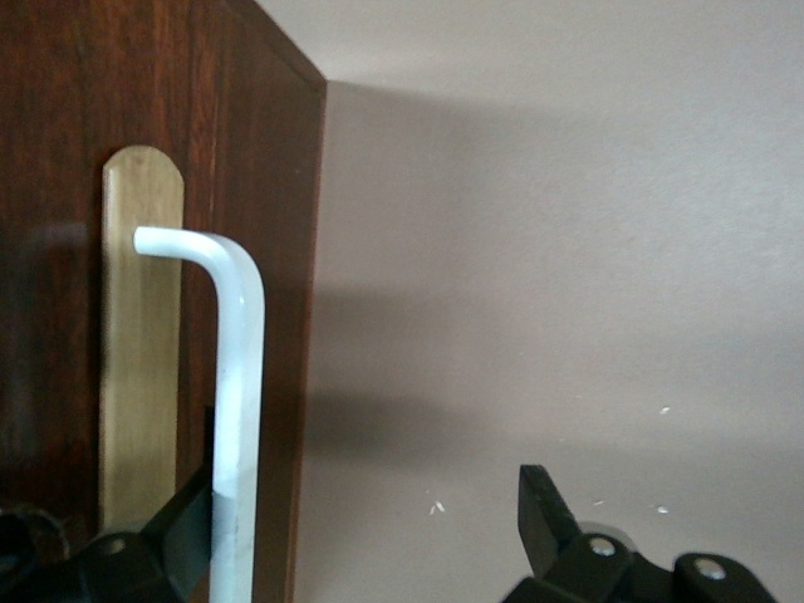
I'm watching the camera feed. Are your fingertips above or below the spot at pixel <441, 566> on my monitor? Above.
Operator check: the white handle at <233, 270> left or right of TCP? Left.
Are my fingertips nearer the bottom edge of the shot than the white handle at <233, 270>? Yes.
